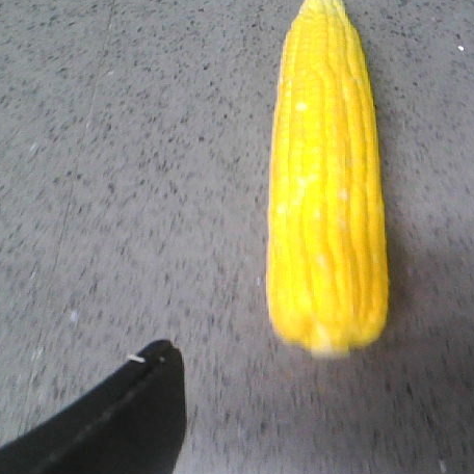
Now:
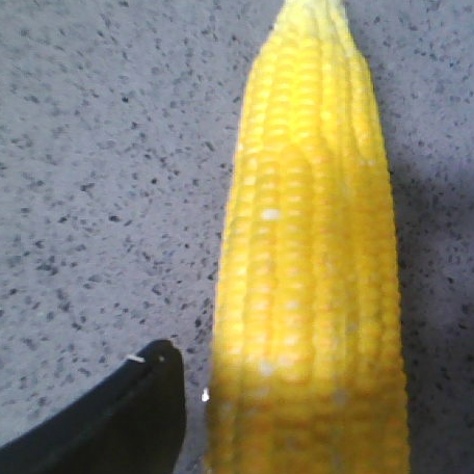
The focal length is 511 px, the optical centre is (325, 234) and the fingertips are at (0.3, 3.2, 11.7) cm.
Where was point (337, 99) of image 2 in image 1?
[337, 46]
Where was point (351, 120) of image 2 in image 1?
[347, 58]
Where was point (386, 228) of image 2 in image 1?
[368, 117]
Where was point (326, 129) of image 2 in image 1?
[331, 61]
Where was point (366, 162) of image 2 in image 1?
[356, 81]
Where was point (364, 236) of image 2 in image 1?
[355, 118]
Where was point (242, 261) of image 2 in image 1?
[285, 135]
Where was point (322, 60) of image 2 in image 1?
[328, 26]
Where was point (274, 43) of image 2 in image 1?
[299, 19]
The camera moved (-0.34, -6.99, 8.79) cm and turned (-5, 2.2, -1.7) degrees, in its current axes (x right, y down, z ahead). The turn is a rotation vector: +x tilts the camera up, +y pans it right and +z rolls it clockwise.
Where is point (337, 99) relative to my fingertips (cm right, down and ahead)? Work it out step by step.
In image 1: (337, 46)
Lens distortion: small
Without the rotation = (337, 46) rotated by (5, -2.2, 1.7) degrees = (324, -6)
Disparity in y = -6 - 99 = -105 px
Pixels from centre = -6 - 234 = -240 px
Depth = (focal length * move down - pixels from centre * move ahead) / disparity = (511 * (-6.99) - (-240) * 8.79) / (-105) = (-3571.89 - (-2109.6)) / (-105) = -1462.29 / (-105) = 13.9 cm
Right of the camera = (x - centre x) * depth / focal length = (337 - 325) * 13.9 / 511 = 0.3 cm
Down from the camera = (y - centre y) * depth / focal length = (99 - 234) * 13.9 / 511 = -3.7 cm
Offset = (right, down, depth) - fingertips = (0.3, -3.7, 13.9) - (0.3, 3.2, 11.7) = (0.0, -6.9, 2.2) cm
Between the fingers? no
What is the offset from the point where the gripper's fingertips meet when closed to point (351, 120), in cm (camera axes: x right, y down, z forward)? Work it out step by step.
In image 1: (347, 58)
Lens distortion: small
Without the rotation = (347, 58) rotated by (5, -2.2, 1.7) degrees = (334, 7)
Disparity in y = 7 - 120 = -113 px
Pixels from centre = 7 - 234 = -227 px
Depth = (focal length * move down - pixels from centre * move ahead) / disparity = (511 * (-6.99) - (-227) * 8.79) / (-113) = (-3571.89 - (-1995.33)) / (-113) = -1576.56 / (-113) = 14.0 cm
Right of the camera = (x - centre x) * depth / focal length = (351 - 325) * 14.0 / 511 = 0.7 cm
Down from the camera = (y - centre y) * depth / focal length = (120 - 234) * 14.0 / 511 = -3.1 cm
Offset = (right, down, depth) - fingertips = (0.7, -3.1, 14.0) - (0.3, 3.2, 11.7) = (0.4, -6.3, 2.3) cm
Between the fingers? no
